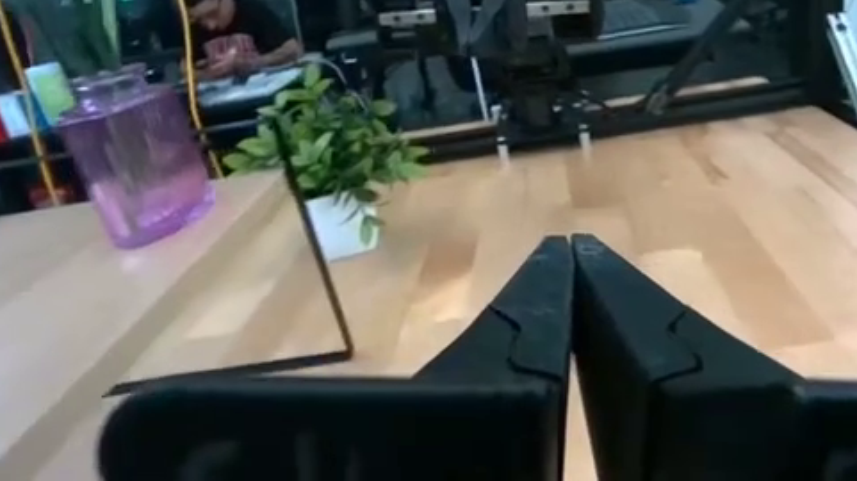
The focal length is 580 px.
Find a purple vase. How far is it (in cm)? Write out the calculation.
Pixel: (127, 132)
Endpoints: (101, 74), (169, 234)
Apparent span = sqrt((169 - 101)**2 + (234 - 74)**2) = 174 px
True span ~ 8.3 cm
Distance = focal length * true span / apparent span = 580 * 8.3 / 174 = 27.7 cm
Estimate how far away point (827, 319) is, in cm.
36.6
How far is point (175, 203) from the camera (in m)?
0.292
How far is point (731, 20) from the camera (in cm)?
71.0
